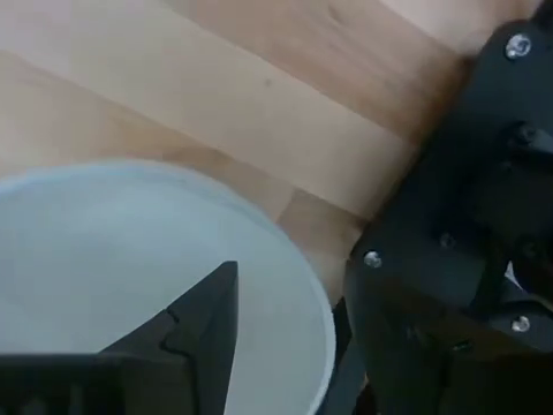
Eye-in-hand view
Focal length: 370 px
how far away is pixel (345, 248) from the camera in this shot
In m, please. Reply in plain English.
0.209 metres or so.
how far away is pixel (232, 327) from the camera in this shot
In m, please. Reply in plain English.
0.088 metres or so.
how far away is pixel (99, 103) from the camera in this shot
In m, please. Reply in plain English.
0.157 metres or so.
how far away is pixel (154, 81) from the camera in this shot
In m, please. Reply in plain English.
0.158 metres or so.
how far away is pixel (225, 100) from the camera in this shot
In m, please. Reply in plain English.
0.167 metres or so.
how far away is pixel (99, 75) from the camera in this shot
In m, please. Reply in plain English.
0.153 metres or so.
How far off is pixel (143, 61) from whoever took this picture, in m? Reply in plain English.
That's 0.155 metres.
